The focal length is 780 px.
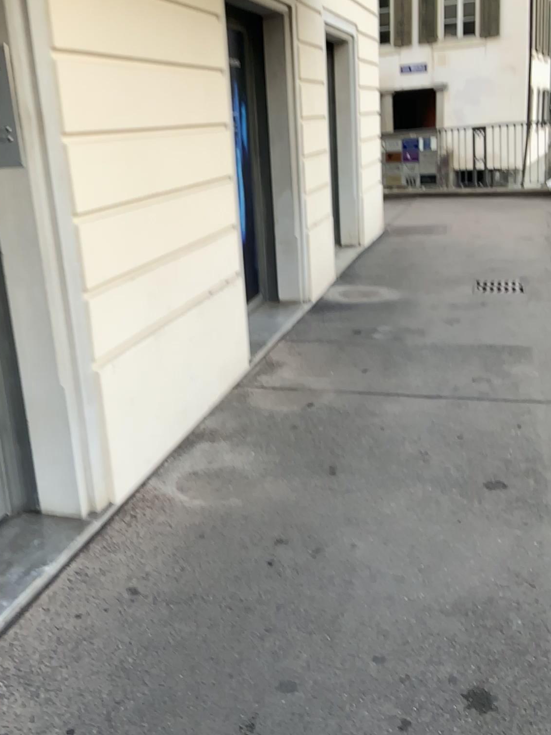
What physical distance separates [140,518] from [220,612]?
69cm

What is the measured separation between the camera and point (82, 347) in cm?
284

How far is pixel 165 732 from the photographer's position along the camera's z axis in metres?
1.92

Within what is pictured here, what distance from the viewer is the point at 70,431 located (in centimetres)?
288

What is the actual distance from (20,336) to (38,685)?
3.92 feet

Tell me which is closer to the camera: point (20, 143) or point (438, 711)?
point (438, 711)

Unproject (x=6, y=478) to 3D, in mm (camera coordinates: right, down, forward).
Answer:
(-1004, 412, 2890)

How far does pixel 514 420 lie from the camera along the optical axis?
3629 millimetres

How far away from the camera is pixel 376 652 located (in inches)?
85.4

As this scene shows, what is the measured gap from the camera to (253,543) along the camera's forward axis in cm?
273

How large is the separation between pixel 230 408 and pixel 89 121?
66.5 inches

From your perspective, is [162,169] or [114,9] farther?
[162,169]

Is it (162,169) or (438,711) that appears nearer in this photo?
(438,711)

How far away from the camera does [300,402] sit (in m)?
4.02

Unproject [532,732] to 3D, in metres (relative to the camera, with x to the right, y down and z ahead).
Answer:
(0.60, 0.85, 1.88)

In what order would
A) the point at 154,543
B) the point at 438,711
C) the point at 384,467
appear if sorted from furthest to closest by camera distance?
the point at 384,467 → the point at 154,543 → the point at 438,711

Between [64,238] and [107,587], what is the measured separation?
119cm

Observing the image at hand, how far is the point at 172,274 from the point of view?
3.56 metres

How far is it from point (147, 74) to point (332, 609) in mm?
2249

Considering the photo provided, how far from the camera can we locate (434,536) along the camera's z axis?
107 inches

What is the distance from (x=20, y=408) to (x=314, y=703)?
1.53m

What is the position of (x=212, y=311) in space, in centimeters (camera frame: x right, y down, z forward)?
(-33, -30, 410)

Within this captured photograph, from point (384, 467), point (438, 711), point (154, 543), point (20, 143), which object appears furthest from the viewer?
point (384, 467)
